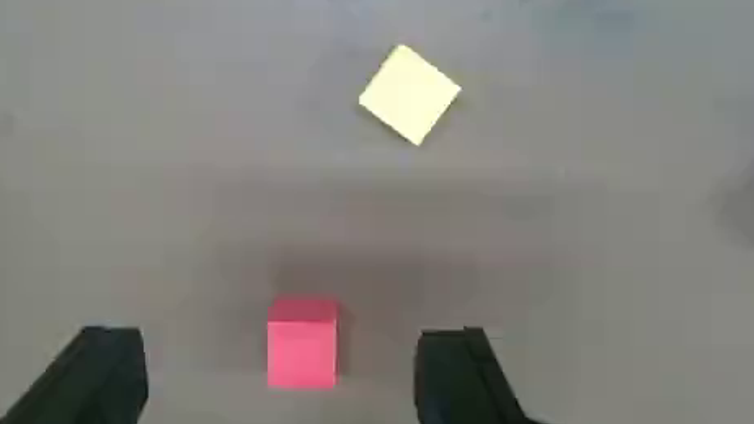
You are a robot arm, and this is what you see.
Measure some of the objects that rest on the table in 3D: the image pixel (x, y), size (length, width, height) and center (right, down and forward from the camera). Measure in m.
- red cube: [302, 336]; [0.066, 0.058, 0.061]; [-0.067, 0.114, 0.588] m

